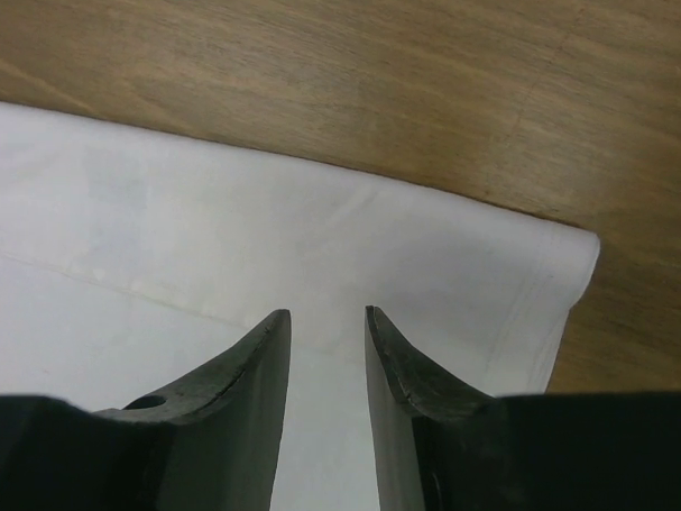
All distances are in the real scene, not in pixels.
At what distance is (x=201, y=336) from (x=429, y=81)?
15.3 cm

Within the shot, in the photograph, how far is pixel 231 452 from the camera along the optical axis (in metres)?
0.07

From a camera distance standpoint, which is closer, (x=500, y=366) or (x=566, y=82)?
(x=566, y=82)

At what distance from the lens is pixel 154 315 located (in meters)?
0.22

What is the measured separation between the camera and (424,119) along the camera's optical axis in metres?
0.17

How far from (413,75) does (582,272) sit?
99mm

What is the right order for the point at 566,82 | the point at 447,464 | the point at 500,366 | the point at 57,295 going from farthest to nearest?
1. the point at 57,295
2. the point at 500,366
3. the point at 566,82
4. the point at 447,464

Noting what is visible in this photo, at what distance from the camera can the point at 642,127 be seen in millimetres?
155

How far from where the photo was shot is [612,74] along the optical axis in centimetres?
15.3

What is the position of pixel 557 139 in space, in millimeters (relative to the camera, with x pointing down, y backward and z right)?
(-42, -161, 79)

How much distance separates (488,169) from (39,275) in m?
0.22

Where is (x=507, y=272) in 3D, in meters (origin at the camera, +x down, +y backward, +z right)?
(0.007, -0.174, 0.066)

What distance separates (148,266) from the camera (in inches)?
8.30

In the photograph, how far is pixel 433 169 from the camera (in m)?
0.17

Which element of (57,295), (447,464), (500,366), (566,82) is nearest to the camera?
(447,464)

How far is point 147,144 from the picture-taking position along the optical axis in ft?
0.64

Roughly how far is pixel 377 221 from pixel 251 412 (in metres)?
0.11

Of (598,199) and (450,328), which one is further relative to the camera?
(450,328)

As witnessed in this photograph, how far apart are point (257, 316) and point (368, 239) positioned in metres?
0.06

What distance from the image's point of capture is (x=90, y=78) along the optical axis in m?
0.20

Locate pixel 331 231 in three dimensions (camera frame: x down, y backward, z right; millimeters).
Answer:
(-10, -186, -4)

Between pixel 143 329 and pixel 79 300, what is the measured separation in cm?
3.8

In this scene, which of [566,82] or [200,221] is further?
[200,221]
